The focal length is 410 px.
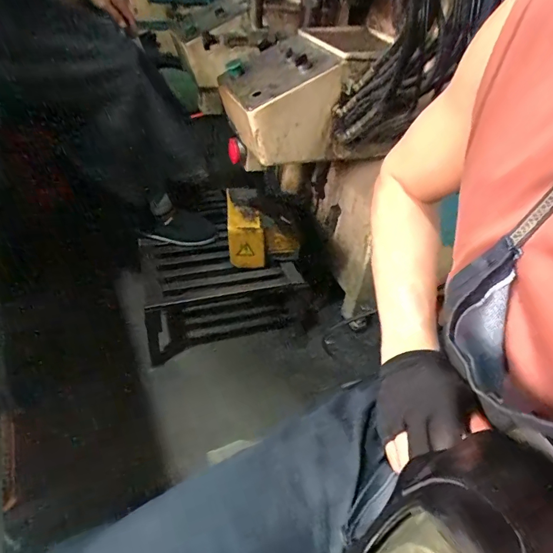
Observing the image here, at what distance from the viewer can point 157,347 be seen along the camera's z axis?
123.6 centimetres

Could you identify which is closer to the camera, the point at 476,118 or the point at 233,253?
the point at 476,118

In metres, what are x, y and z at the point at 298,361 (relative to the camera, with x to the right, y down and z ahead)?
(0.074, 0.285, 1.373)

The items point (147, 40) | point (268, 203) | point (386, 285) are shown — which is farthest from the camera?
point (147, 40)

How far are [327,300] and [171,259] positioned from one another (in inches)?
21.69

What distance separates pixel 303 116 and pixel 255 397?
2.963 ft

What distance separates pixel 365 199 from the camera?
1198mm

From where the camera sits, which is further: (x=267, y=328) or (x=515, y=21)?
(x=267, y=328)

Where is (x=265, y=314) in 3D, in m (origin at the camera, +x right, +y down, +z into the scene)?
(-0.037, 0.131, 1.408)

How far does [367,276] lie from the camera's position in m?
1.237

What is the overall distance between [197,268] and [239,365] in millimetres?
351

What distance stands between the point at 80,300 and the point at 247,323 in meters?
0.522

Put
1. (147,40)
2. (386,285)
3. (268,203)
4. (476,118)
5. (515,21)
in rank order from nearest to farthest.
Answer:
(515,21), (476,118), (386,285), (268,203), (147,40)

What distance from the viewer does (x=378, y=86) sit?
0.726 meters

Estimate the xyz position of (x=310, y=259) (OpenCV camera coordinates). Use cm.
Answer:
(11.8, -5.8, 142.6)

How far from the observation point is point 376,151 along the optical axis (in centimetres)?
94.3

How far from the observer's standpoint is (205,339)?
1.339 m

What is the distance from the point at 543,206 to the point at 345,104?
2.209ft

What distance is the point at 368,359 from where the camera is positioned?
1350 mm

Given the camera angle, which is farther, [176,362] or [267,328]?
[267,328]

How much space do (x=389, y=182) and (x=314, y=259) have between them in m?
0.985

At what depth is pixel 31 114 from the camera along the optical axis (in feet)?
3.192

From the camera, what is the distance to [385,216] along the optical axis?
17.70 inches
